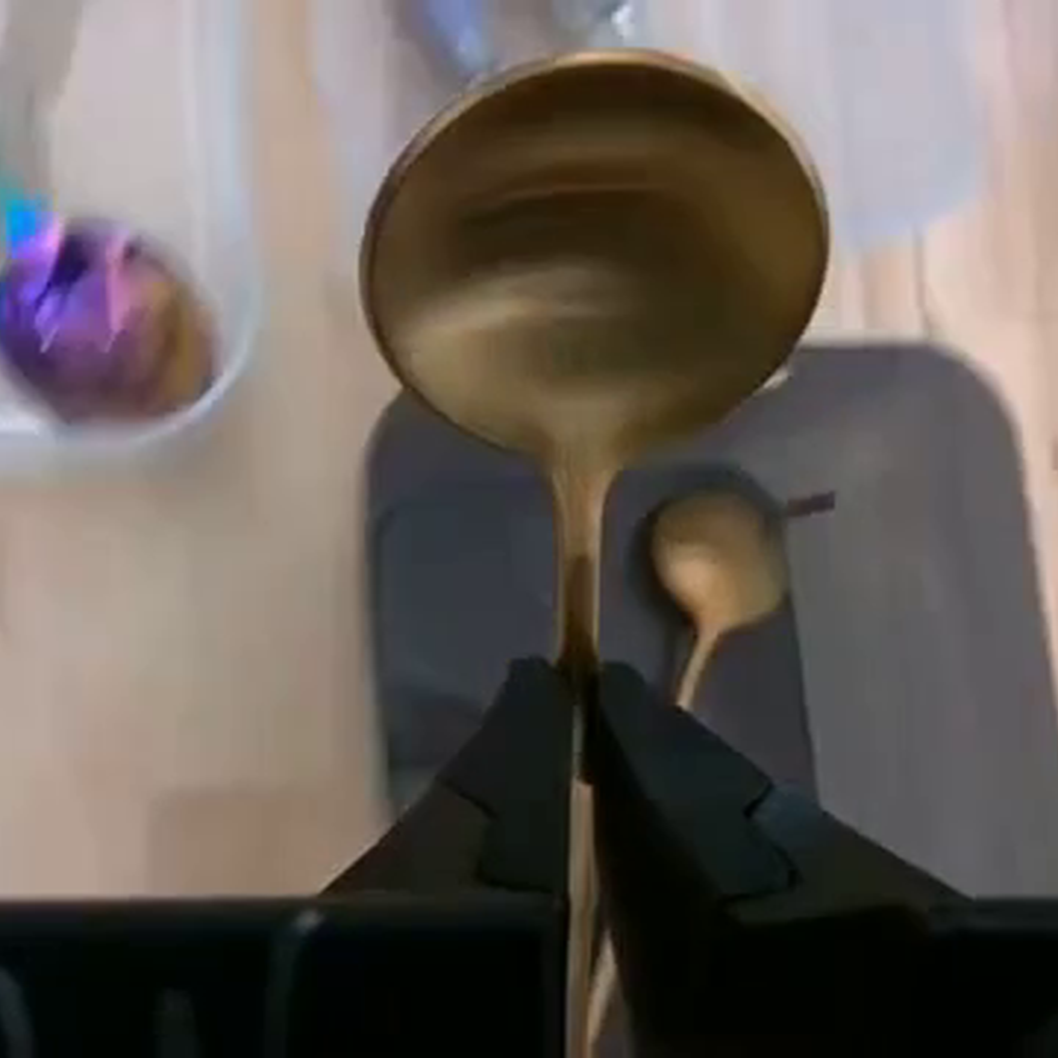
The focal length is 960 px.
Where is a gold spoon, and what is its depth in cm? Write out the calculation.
Pixel: (601, 236)
Endpoints: (368, 221), (714, 422)
Apparent span = √((714 - 368)² + (422 - 221)²) = 400 px
Physical span ≈ 4.5 cm
Distance from the camera = focal length × physical span / apparent span = 960 × 4.5 / 400 = 10.8 cm
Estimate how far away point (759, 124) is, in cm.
10.3
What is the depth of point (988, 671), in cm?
20.9
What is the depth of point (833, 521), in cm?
25.4
